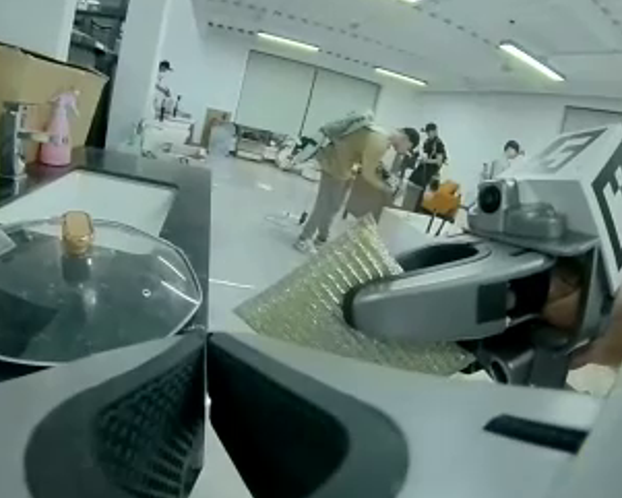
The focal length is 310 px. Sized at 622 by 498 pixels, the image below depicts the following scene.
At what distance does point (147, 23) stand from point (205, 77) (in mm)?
3092

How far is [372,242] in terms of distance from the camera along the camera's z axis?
169 millimetres

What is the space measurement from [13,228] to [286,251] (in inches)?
100.66

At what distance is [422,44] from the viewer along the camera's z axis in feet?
14.686

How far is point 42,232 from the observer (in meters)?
0.345

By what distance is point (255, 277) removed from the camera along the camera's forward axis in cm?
224.0

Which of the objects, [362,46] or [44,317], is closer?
[44,317]

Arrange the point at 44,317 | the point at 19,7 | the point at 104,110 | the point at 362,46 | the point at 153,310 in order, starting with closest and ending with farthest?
the point at 44,317
the point at 153,310
the point at 19,7
the point at 104,110
the point at 362,46

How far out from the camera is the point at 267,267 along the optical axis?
2448 mm

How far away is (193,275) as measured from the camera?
40.2 centimetres

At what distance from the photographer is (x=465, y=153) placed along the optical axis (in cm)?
549.1

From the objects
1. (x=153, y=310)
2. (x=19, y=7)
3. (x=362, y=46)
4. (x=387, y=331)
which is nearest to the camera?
(x=387, y=331)

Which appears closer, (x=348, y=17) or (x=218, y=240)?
(x=218, y=240)

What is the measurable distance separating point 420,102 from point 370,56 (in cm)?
126.1

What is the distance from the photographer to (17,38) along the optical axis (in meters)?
0.664

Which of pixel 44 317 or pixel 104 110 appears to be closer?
pixel 44 317

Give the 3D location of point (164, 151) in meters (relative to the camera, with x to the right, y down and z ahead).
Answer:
(-0.831, -0.559, 1.608)

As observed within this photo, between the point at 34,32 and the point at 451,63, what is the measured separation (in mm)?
6082

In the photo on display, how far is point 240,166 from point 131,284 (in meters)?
5.039

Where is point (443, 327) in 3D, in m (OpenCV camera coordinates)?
(0.064, 0.038, 0.158)

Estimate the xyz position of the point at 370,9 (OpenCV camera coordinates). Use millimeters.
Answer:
(1041, -3132, 3651)

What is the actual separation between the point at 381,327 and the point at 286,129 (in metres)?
5.126

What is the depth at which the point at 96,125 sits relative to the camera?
1.622 m
